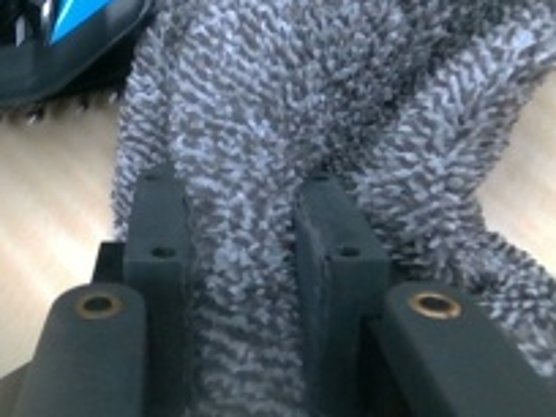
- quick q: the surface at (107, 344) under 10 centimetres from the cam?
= yes
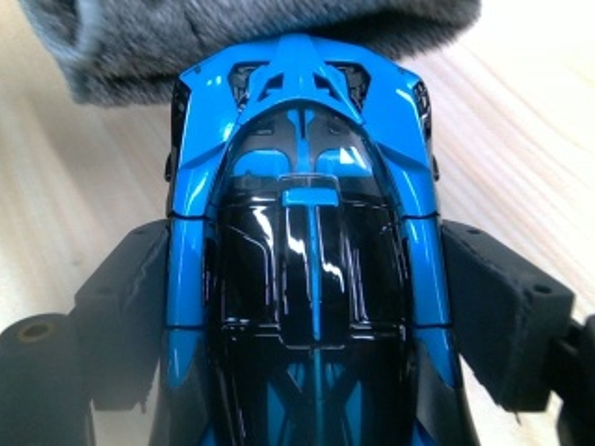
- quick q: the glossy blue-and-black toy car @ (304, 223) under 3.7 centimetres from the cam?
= no
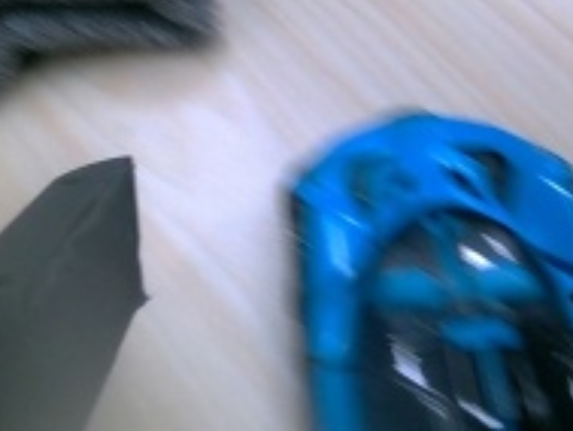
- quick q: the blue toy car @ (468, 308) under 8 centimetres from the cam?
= no
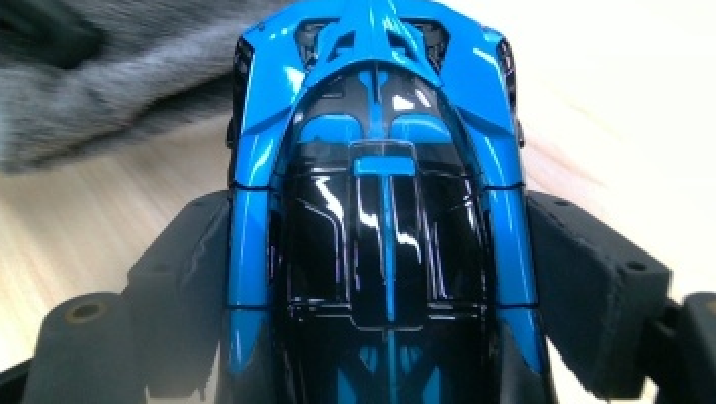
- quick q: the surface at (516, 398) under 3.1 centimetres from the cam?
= no
